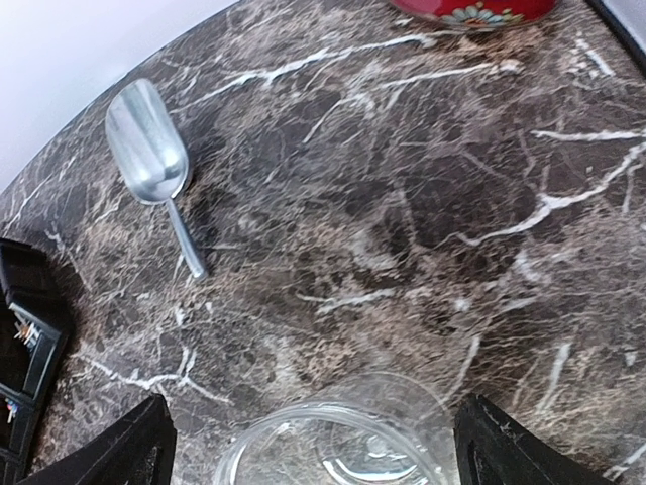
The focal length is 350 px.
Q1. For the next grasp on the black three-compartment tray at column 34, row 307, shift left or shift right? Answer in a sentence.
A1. Relative to the end effector, the black three-compartment tray at column 34, row 307 falls on the left.

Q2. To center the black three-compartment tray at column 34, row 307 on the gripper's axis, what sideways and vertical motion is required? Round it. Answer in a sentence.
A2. To line the gripper up with the black three-compartment tray at column 34, row 307 in its own frame, it should move 0.27 meters left and 0.08 meters down.

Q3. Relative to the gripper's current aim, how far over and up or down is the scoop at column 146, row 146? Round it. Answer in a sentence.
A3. The end effector points straight at the scoop at column 146, row 146 after shifting 0.13 meters left and 0.05 meters up.

